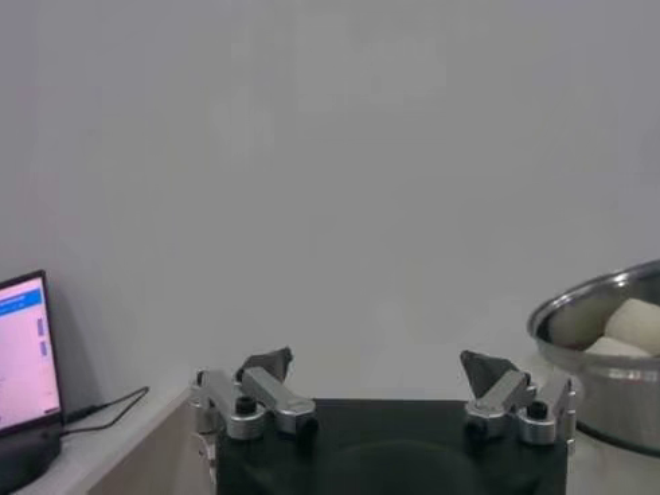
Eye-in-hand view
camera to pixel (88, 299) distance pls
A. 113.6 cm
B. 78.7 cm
B.
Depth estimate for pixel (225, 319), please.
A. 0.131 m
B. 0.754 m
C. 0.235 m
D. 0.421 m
B.
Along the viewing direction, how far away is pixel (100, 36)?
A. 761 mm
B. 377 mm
A.
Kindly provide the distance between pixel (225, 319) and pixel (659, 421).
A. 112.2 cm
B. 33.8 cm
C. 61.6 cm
C.
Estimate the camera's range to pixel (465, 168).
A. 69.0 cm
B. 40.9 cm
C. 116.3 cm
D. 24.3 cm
A.
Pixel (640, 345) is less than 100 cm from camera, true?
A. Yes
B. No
A.
